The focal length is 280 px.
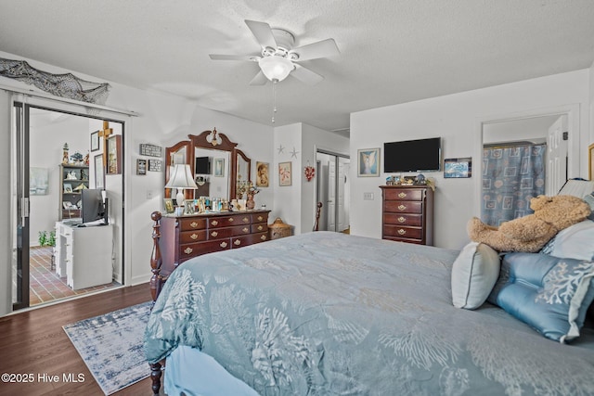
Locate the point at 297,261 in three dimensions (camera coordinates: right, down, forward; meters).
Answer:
(0.00, 0.38, 1.69)

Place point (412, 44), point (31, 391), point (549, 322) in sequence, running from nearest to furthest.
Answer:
point (549, 322), point (31, 391), point (412, 44)

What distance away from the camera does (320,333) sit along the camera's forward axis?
102 centimetres

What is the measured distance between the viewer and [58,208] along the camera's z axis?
18.2 ft

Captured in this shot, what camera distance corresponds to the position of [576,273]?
0.86m

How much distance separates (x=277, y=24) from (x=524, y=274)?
2.20 m

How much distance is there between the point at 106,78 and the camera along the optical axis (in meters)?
3.28

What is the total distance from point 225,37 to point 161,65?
97 cm

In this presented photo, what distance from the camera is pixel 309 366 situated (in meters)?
1.02

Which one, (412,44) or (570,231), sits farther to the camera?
(412,44)

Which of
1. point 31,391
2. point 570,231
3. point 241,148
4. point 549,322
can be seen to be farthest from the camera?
point 241,148

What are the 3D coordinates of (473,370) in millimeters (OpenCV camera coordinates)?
(477, 466, 764)

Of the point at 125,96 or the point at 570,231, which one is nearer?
the point at 570,231

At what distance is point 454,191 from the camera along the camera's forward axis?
374 centimetres

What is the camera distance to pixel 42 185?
5418mm

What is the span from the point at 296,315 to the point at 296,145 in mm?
4497

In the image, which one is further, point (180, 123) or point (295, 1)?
point (180, 123)

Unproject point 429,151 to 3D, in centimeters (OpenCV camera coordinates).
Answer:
(179, -63, 384)

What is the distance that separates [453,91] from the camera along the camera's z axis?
3.62 meters

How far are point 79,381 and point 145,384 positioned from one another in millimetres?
428

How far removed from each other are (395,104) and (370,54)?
1710 mm

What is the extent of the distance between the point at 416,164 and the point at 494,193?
2.32m

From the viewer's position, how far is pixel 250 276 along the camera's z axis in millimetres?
1409
